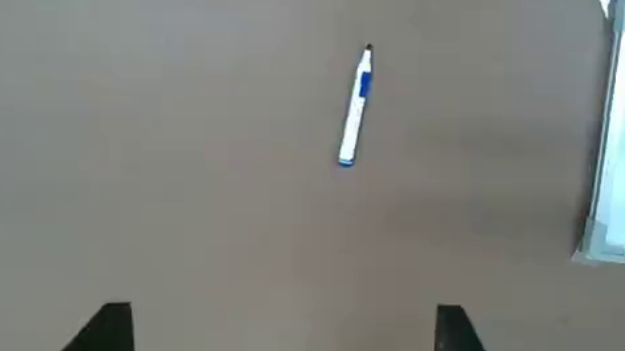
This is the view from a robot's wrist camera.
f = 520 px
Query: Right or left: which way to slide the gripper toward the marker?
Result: That's right.
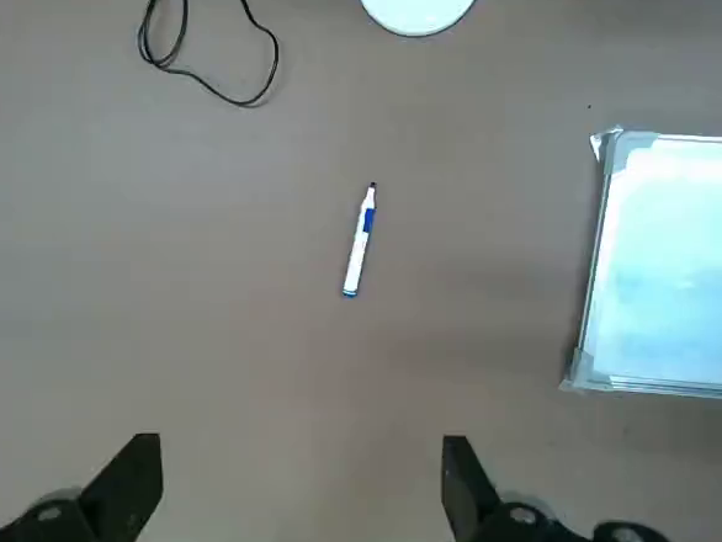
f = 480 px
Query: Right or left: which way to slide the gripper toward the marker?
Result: That's right.
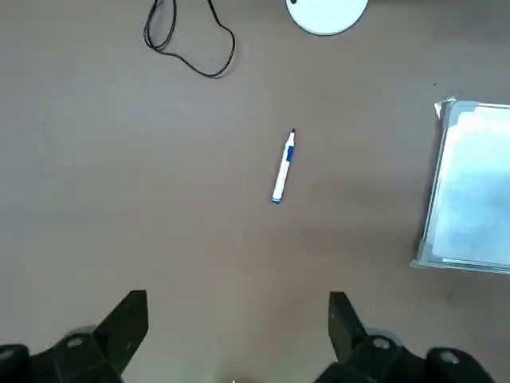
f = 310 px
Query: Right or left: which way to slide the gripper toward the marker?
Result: That's right.
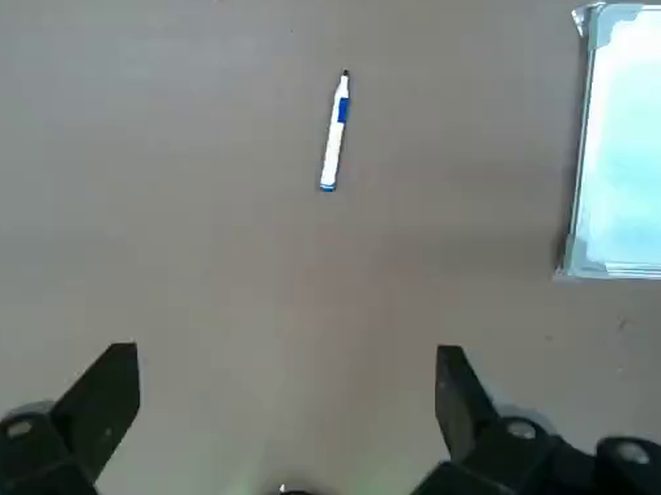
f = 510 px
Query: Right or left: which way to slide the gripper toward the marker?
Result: That's right.
